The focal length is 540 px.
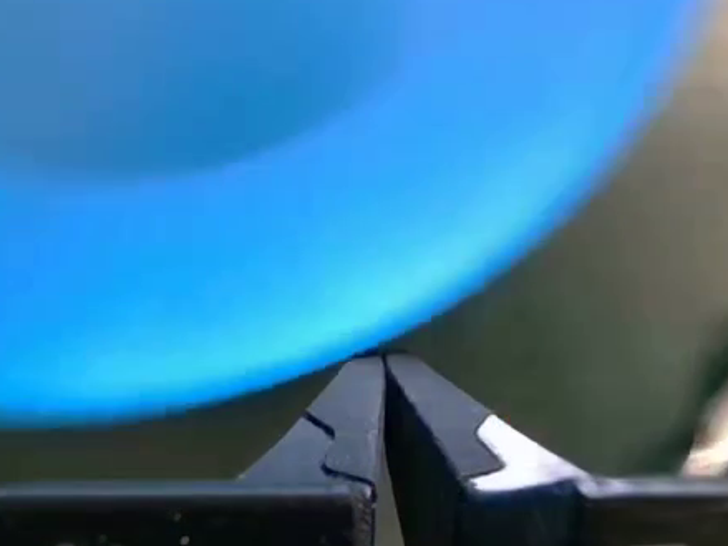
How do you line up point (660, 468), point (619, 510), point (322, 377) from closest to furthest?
point (619, 510) → point (322, 377) → point (660, 468)

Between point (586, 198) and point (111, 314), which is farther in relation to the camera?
point (586, 198)

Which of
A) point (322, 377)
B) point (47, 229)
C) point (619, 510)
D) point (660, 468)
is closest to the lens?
point (619, 510)

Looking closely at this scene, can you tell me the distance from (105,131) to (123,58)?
1.4 centimetres

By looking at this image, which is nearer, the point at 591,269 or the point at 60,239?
the point at 60,239

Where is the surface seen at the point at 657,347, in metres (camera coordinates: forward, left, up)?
(0.139, -0.073, -0.019)

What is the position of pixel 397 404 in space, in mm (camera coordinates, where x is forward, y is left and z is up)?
(86, -5, -21)

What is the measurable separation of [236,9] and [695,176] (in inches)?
4.44

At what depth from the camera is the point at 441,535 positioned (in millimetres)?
67

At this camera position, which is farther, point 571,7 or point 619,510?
point 571,7

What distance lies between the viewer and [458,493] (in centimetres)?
6.1

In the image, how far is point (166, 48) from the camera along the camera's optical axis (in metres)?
0.10

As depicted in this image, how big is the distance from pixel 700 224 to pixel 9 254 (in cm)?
15.5

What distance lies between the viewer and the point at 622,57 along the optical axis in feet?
0.38

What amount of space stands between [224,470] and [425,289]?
5.9cm

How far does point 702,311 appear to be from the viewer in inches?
5.53

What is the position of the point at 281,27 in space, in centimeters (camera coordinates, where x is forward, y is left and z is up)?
(10.4, 1.6, 4.8)

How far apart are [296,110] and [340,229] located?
0.99 inches

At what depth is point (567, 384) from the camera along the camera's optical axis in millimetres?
134

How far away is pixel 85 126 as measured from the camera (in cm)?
9.8

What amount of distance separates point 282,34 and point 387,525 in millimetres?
105

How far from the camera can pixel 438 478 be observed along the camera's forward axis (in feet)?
0.22

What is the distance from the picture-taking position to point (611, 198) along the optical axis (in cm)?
13.0
